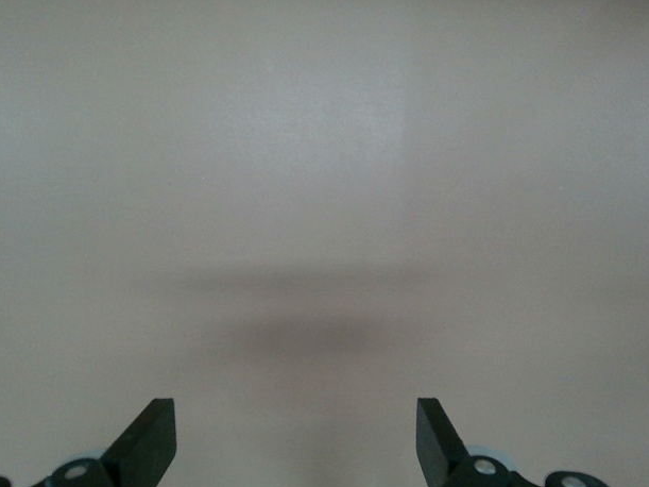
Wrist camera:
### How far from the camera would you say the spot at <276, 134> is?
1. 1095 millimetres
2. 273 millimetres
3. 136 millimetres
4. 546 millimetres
4.

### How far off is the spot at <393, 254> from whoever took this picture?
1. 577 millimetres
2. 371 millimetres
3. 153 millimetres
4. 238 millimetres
1.

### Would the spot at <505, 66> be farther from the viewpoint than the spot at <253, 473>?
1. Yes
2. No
2.

